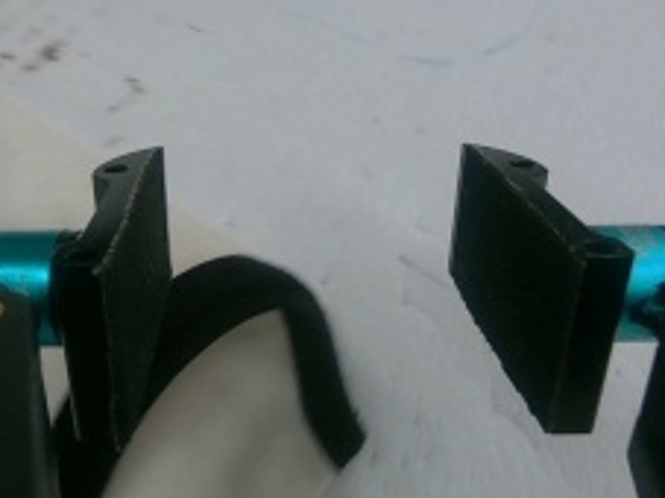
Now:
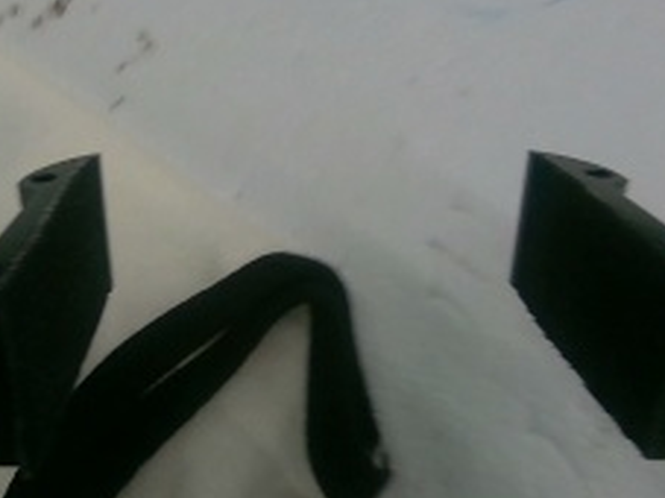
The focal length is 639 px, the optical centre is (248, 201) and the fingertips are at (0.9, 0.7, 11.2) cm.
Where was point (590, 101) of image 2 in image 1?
[524, 136]
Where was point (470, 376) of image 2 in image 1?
[439, 368]
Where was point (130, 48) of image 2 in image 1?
[120, 92]
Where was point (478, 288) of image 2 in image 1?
[442, 295]
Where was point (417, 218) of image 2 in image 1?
[387, 238]
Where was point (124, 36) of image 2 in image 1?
[113, 81]
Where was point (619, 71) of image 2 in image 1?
[547, 111]
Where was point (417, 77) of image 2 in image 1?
[379, 117]
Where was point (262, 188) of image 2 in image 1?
[250, 216]
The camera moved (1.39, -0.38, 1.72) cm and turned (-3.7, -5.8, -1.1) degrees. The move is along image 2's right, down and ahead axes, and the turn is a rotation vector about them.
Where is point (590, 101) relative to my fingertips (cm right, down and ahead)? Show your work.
Same point in image 1: (524, 136)
Lens distortion: small
With the camera's turn undone = (524, 136) rotated by (3.7, 5.8, 1.1) degrees = (609, 96)
Shift in x = 609 − 590 = 19 px
Pixels from centre = 609 − 248 = 361 px
Depth = (focal length × move right − pixels from centre × move ahead) / shift = (639 × 1.39 − 361 × 1.72) / 19 = (888.21 − 620.92) / 19 = 267.29 / 19 = 14.1 cm
Right of the camera = (x − centre x) × depth / focal length = (590 − 248) × 14.1 / 639 = 7.5 cm
Down from the camera = (y − centre y) × depth / focal length = (101 − 201) × 14.1 / 639 = -2.2 cm
Offset = (right, down, depth) − fingertips = (7.5, -2.2, 14.1) − (0.9, 0.7, 11.2) = (6.6, -2.9, 2.9) cm
Would closing now pinch that exact spot? no
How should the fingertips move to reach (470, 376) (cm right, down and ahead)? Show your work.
Same point in image 1: (439, 368)
Lens distortion: small
With the camera's turn undone = (439, 368) rotated by (3.7, 5.8, 1.1) degrees = (505, 334)
Shift in y = 334 − 376 = -42 px
Pixels from centre = 334 − 201 = 133 px
Depth = (focal length × move down − pixels from centre × move ahead) / shift = (639 × (-0.38) − 133 × 1.72) / (-42) = (-242.82 − 228.76) / (-42) = -471.58 / (-42) = 11.2 cm
Right of the camera = (x − centre x) × depth / focal length = (470 − 248) × 11.2 / 639 = 3.9 cm
Down from the camera = (y − centre y) × depth / focal length = (376 − 201) × 11.2 / 639 = 3.1 cm
Offset = (right, down, depth) − fingertips = (3.9, 3.1, 11.2) − (0.9, 0.7, 11.2) = (3.0, 2.4, 0.0) cm
Would closing now pinch that exact spot? no
